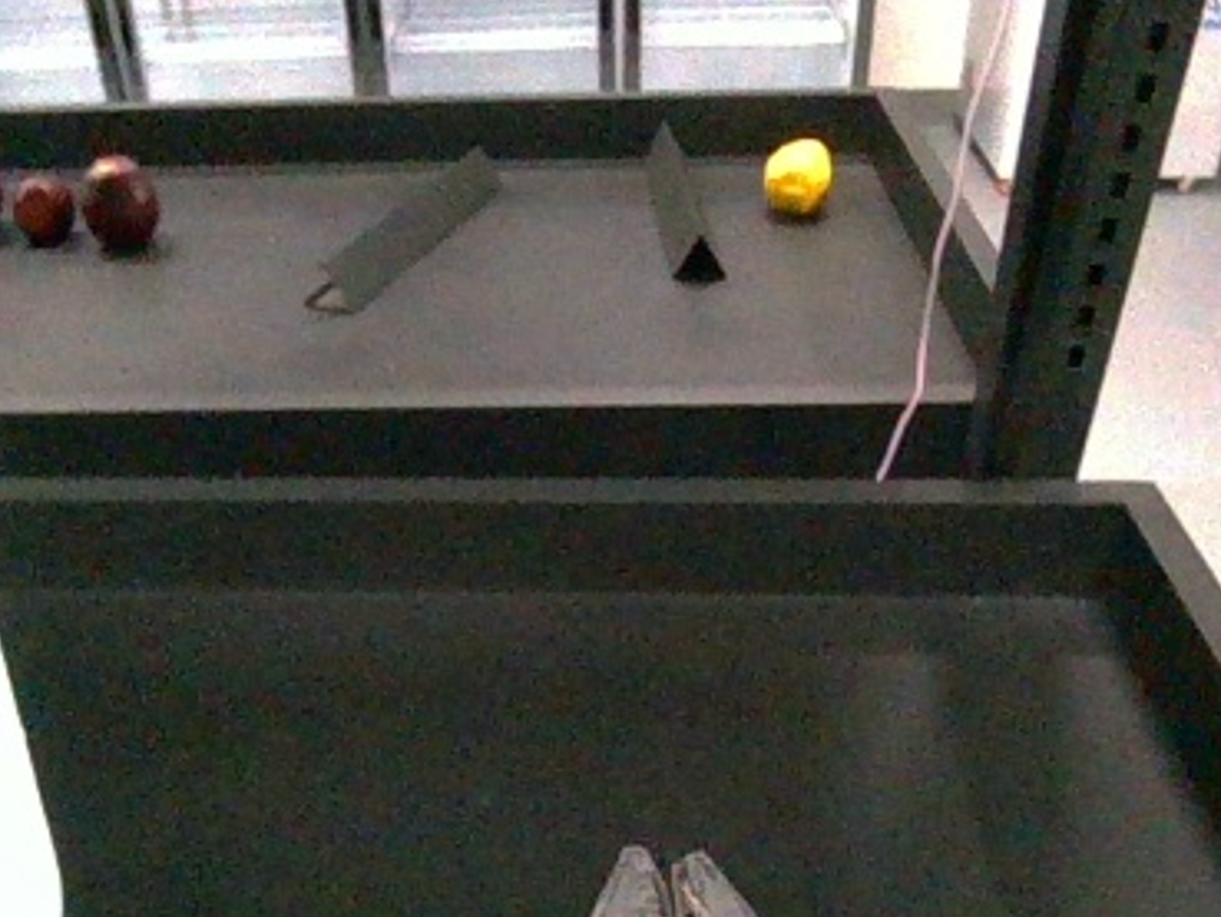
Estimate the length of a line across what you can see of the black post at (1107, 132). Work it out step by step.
Actual span ≈ 7.2 cm
Endpoints: (1029, 111), (1163, 147)
Span in pixels = √((1163 - 1029)² + (147 - 111)²) = 139 px
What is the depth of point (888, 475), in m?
0.890
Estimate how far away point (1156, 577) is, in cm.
74.3
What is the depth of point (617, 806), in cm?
67.9
